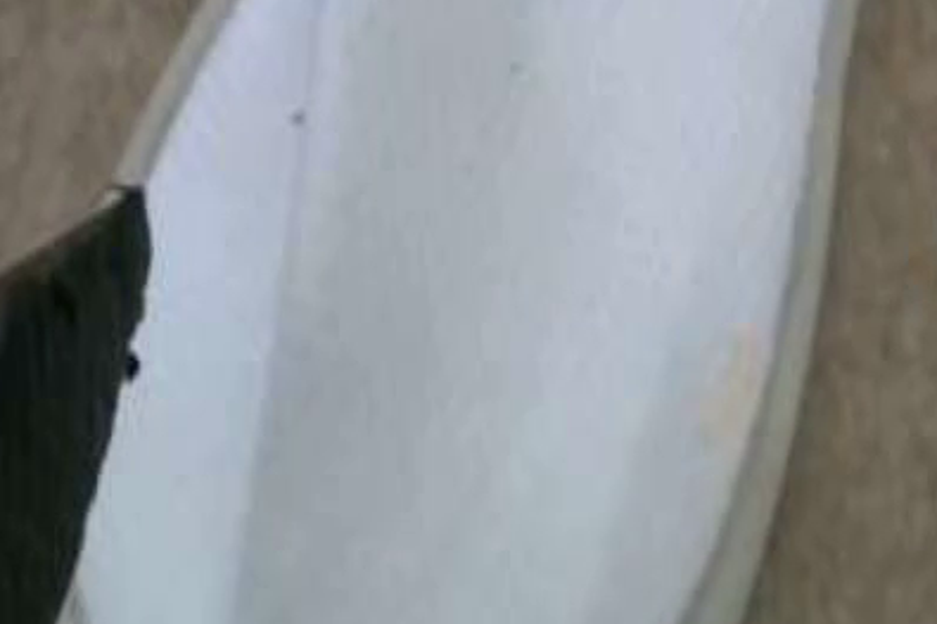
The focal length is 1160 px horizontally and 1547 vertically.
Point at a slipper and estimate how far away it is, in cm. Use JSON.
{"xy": [489, 143], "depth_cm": 17.8}
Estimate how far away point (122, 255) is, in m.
0.12
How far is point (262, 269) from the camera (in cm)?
17.7
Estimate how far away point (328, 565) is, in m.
0.16
